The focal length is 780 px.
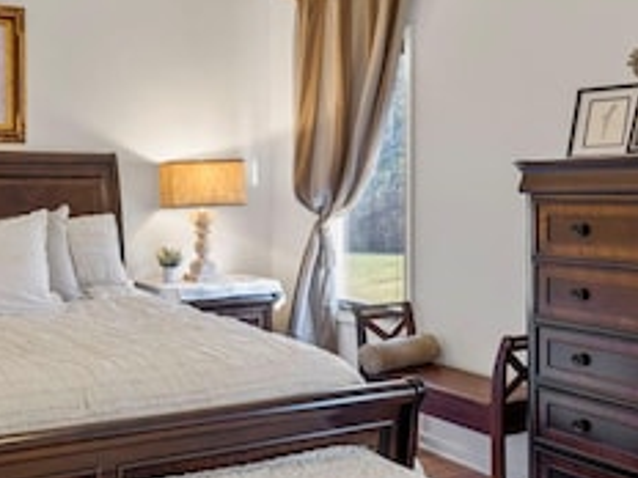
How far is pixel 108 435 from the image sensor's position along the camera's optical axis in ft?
6.46

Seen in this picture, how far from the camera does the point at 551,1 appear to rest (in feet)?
11.3

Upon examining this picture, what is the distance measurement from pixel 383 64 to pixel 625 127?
1.32 m

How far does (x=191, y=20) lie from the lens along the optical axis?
4.69 m

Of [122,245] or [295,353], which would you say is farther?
[122,245]

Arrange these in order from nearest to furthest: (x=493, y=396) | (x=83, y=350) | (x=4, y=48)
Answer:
(x=83, y=350), (x=493, y=396), (x=4, y=48)

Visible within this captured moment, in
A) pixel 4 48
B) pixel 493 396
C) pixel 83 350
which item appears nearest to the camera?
pixel 83 350

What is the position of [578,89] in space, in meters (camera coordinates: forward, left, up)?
(3.35, -0.95, 0.59)

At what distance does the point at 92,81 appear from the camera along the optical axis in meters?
4.29

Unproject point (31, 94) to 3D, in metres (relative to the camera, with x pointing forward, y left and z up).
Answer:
(4.06, 1.58, 0.80)

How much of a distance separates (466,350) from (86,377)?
2198 millimetres

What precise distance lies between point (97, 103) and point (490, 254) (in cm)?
221

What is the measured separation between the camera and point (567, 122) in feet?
11.2

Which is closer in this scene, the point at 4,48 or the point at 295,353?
the point at 295,353

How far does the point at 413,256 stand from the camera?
4.12 meters

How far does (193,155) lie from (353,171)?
3.48ft

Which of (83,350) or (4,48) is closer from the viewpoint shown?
(83,350)

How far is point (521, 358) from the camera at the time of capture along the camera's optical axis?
3.59 metres

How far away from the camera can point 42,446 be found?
185 centimetres

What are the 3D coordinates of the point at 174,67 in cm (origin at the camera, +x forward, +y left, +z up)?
(463, 88, 105)

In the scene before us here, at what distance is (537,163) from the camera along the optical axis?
290cm

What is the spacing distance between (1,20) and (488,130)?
8.20ft

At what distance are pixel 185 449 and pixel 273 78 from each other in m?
3.18
